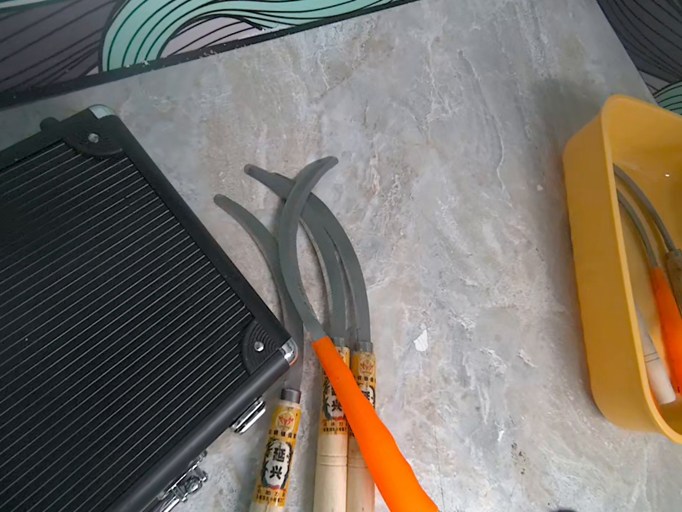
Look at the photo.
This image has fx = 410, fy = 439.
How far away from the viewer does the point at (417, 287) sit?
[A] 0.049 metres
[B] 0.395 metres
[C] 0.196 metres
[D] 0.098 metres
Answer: B
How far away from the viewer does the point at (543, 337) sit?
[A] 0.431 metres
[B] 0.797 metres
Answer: A
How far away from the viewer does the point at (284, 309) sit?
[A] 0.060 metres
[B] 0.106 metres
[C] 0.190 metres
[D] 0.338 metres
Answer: D
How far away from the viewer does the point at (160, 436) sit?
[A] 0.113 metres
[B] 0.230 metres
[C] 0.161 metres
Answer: B
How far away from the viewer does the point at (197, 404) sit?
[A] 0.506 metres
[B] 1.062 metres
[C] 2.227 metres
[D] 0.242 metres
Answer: D
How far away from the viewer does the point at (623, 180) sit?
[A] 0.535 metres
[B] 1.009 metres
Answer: A
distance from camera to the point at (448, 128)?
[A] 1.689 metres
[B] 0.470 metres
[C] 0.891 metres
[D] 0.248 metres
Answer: B
